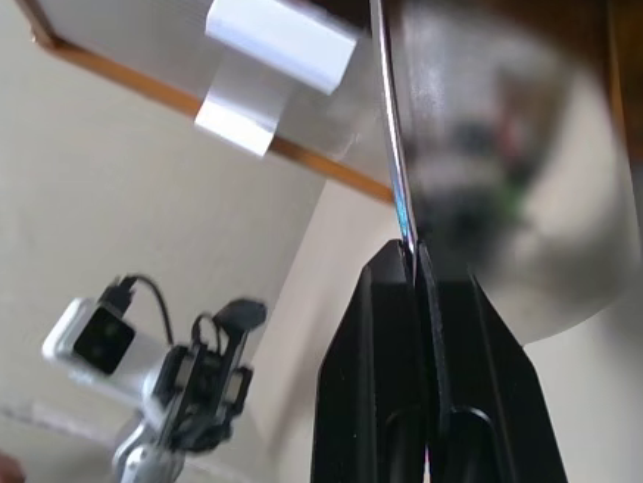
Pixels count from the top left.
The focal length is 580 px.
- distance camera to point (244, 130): 45.5 cm
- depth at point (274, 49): 24.5 cm
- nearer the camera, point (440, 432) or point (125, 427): Point (440, 432)
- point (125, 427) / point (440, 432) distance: 45.5 cm
